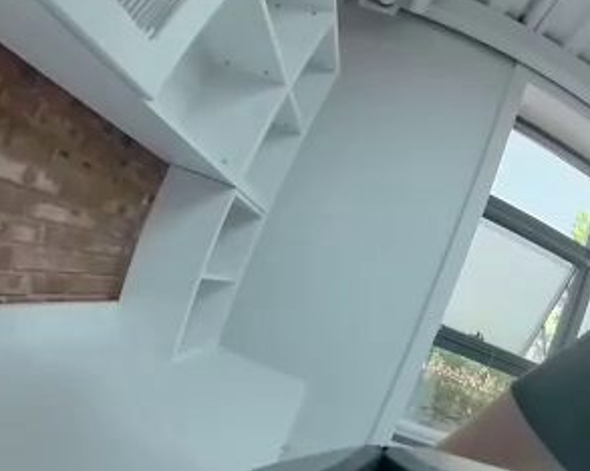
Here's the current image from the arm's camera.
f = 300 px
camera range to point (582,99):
1.31 metres
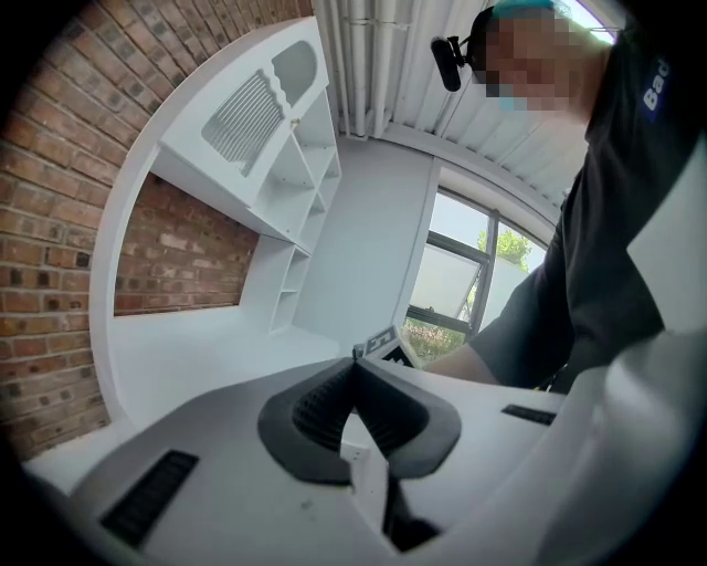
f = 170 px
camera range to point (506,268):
1.70 metres
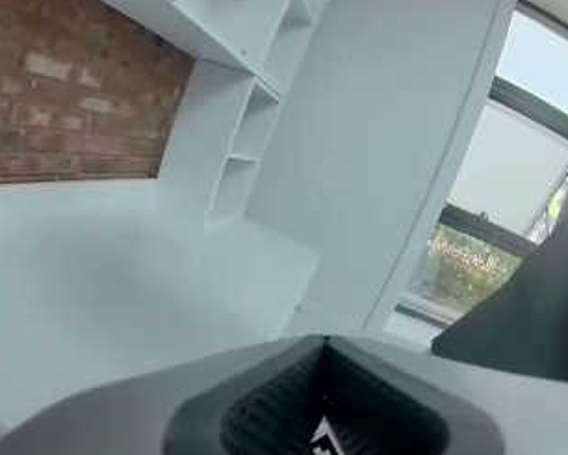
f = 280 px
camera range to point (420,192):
1.27 metres
